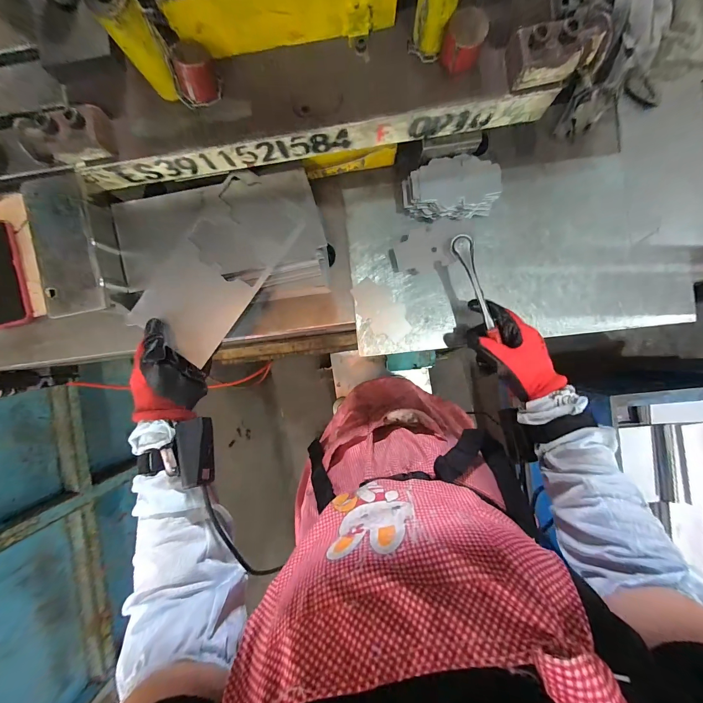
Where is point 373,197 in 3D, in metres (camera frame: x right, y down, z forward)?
(0.034, -0.237, 0.487)

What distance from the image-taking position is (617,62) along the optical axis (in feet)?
1.459

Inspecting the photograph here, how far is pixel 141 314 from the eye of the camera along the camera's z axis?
1.405ft

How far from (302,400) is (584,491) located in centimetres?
114.1

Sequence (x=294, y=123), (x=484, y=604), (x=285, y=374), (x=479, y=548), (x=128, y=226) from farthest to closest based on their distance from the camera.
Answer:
(x=285, y=374) > (x=128, y=226) > (x=294, y=123) > (x=479, y=548) > (x=484, y=604)

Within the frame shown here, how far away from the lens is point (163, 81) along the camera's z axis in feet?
1.120

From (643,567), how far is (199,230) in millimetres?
592

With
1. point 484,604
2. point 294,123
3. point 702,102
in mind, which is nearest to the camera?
point 484,604

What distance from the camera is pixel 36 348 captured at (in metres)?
0.488

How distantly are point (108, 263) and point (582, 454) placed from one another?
1.970 feet

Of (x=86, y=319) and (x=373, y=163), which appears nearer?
(x=373, y=163)

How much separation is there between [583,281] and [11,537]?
136.4 centimetres

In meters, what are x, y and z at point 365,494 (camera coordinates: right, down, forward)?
(0.013, 0.137, 0.303)

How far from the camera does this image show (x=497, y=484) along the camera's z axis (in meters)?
0.401

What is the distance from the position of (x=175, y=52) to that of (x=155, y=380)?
0.346 metres

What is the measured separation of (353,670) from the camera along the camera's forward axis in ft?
0.530

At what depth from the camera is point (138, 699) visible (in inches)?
8.53

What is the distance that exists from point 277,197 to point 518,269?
36.5 centimetres

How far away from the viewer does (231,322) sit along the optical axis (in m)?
0.429

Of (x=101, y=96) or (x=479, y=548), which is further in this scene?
(x=101, y=96)

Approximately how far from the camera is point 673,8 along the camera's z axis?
432mm

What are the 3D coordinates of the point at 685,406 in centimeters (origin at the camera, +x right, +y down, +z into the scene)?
(111.3, 18.4, 105.6)

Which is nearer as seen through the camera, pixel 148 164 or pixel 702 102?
pixel 148 164
